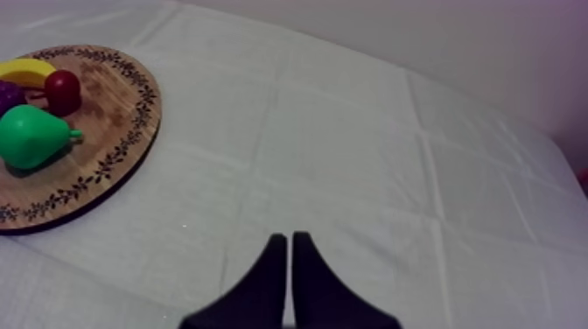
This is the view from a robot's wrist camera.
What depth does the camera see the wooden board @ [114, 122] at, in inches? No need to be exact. 13 inches
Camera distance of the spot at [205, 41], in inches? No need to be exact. 20 inches
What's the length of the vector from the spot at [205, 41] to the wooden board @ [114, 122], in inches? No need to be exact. 9 inches
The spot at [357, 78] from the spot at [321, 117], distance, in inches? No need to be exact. 6 inches
